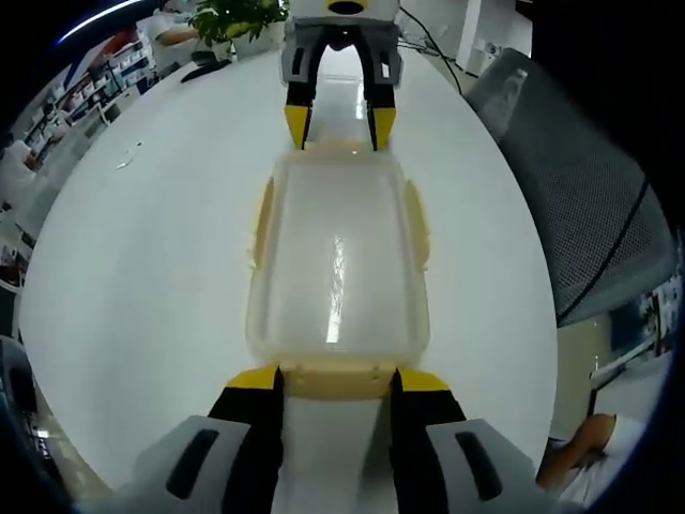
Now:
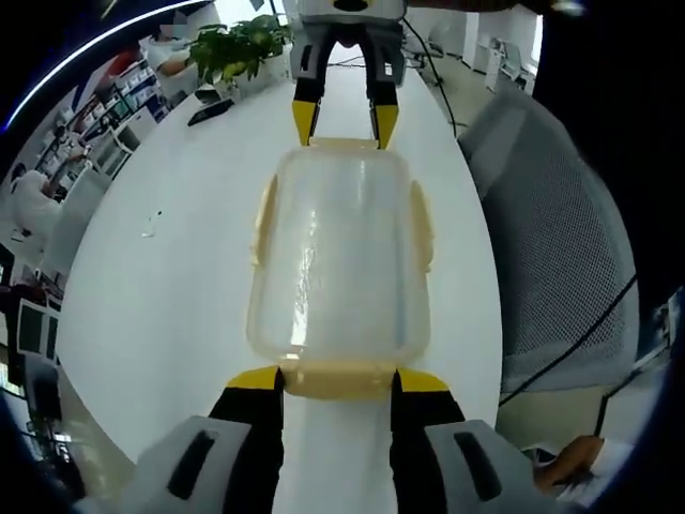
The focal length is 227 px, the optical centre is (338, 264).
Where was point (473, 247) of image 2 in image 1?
[496, 174]
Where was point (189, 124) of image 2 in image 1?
[183, 81]
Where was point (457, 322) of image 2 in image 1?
[499, 239]
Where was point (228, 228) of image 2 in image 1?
[214, 141]
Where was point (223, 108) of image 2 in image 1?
[219, 66]
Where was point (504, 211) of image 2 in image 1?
[515, 158]
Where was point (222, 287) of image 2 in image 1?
[195, 194]
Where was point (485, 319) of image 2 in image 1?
[525, 241]
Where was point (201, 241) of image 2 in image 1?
[180, 157]
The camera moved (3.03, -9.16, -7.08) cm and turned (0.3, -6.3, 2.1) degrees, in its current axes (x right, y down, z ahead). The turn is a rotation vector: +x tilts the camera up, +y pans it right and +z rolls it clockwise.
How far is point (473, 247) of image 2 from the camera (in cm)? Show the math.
In image 1: (496, 174)
Lens distortion: too large to triangulate
Depth by eye ≈ 25.3 cm
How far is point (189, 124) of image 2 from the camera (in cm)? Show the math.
In image 1: (183, 81)
Lens distortion: too large to triangulate
Depth by eye ≈ 52.9 cm
